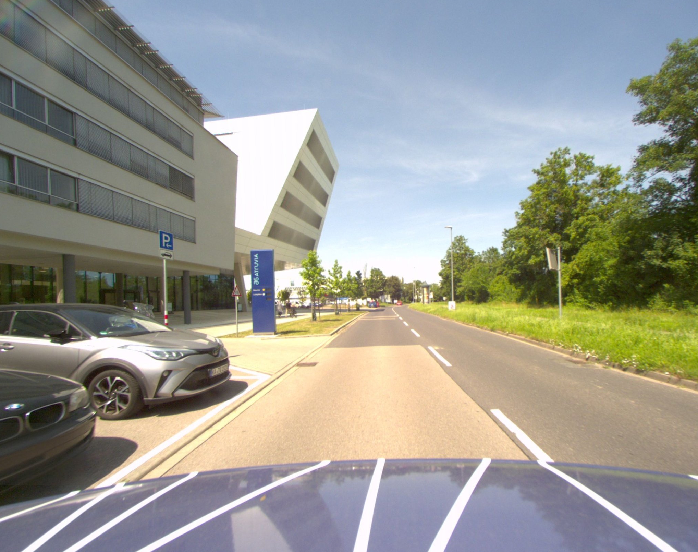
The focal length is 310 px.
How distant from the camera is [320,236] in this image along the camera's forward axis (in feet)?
176

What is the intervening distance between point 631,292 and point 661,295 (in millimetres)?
2592

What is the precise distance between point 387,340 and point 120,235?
669 inches

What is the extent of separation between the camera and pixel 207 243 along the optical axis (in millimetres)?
27193

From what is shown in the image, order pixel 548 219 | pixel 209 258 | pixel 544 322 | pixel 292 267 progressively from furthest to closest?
1. pixel 292 267
2. pixel 548 219
3. pixel 209 258
4. pixel 544 322

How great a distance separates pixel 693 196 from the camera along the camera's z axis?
17729 millimetres

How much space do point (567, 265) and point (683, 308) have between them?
39.1 feet

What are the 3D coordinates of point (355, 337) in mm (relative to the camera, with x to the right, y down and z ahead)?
(387, 2879, 14333)

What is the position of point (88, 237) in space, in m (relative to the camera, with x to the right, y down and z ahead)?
(-13.28, -1.88, 17.91)

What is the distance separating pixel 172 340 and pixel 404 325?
46.4ft

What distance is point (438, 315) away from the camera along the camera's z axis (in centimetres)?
2809

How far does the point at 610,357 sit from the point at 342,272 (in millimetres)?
26259

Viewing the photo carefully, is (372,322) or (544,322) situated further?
(372,322)

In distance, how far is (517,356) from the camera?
27.6 ft

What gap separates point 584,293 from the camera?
26672 mm

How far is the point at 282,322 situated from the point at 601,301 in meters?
26.5

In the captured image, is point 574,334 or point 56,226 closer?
point 574,334

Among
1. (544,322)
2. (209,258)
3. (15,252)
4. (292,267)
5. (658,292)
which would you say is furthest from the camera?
(292,267)

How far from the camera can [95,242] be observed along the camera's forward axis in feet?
59.9

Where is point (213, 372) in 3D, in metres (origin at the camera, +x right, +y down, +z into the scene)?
(-2.06, 1.50, 4.96)

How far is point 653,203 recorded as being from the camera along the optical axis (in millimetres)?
18824

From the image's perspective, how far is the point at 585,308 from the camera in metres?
23.5
